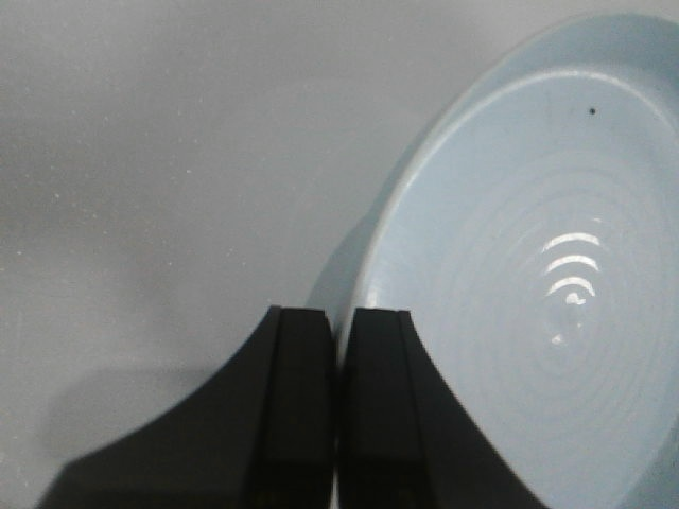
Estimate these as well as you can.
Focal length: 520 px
Given the surface at (25, 212) and the surface at (206, 487), return the one farther from the camera.
Answer:
The surface at (25, 212).
Given the surface at (602, 355) and the surface at (515, 35), return the one farther from the camera.
Answer:
The surface at (515, 35).
Say the depth of the surface at (561, 106). Round it.
Answer:
6 inches.
How far would I have to move to get from the surface at (206, 487) to the surface at (40, 209) in a straight line? Round it.
Answer:
5 inches.
Estimate depth: the surface at (109, 439). Round it.
Answer:
7 inches.
How far away does the surface at (40, 209) sit from the point where this was shot? Round it.
Answer:
6 inches.
What's the 3D distance the surface at (602, 355) to the surface at (109, 439)? Round it.
Answer:
6 inches.
How far is the surface at (515, 35) away from the surface at (25, 212)? Round it.
Answer:
8 inches.
